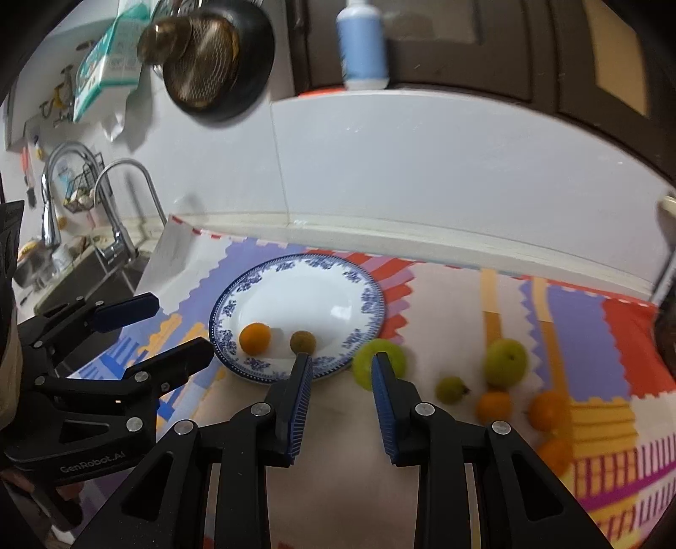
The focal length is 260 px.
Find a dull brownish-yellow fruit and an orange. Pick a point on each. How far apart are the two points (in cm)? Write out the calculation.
Dull brownish-yellow fruit: at (303, 342), depth ~ 26.1 cm
Orange: at (254, 338), depth ~ 26.3 cm
Gap in the image plane ~ 5.4 cm
Depth gap = 26.3 - 26.1 = 0.2 cm
Distance = sqrt(gap in the image plane**2 + depth gap**2) = sqrt(5.4**2 + 0.2**2) = 5.4 cm
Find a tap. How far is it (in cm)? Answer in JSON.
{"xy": [123, 243], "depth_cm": 49.7}
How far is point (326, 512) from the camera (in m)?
0.149
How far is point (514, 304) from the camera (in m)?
0.299
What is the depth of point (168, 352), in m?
0.101
